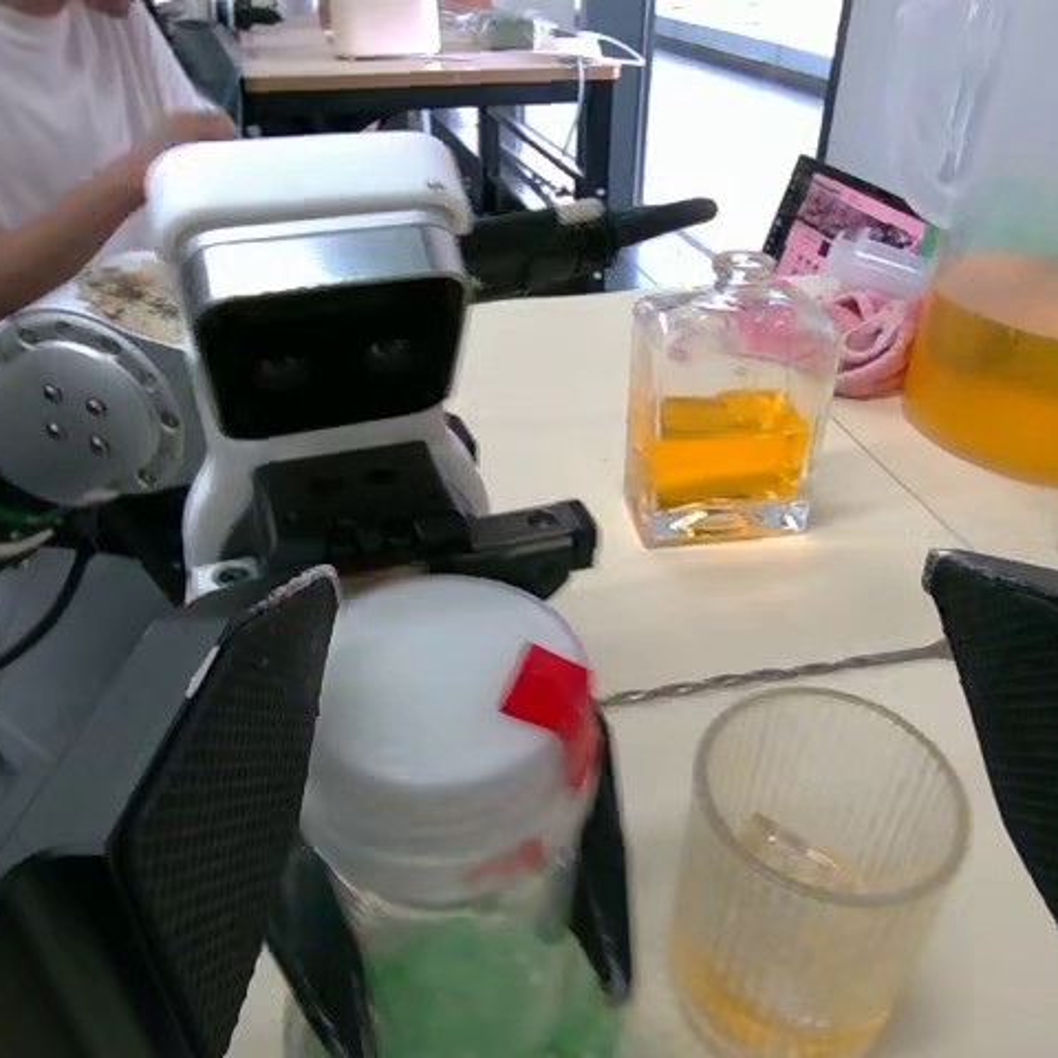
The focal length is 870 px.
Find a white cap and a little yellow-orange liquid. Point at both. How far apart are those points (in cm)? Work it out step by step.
White cap: at (441, 794), depth ≈ 10.6 cm
Little yellow-orange liquid: at (1032, 347), depth ≈ 48.0 cm
Difference across the image ≈ 31.1 cm
Depth difference = 48.0 - 10.6 = 37.4 cm
Distance = sqrt(difference across the image^2 + depth difference^2) = sqrt(31.1^2 + 37.4^2) = 48.6 cm
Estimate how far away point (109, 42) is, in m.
0.934
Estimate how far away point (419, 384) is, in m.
0.144
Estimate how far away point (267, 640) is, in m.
0.080
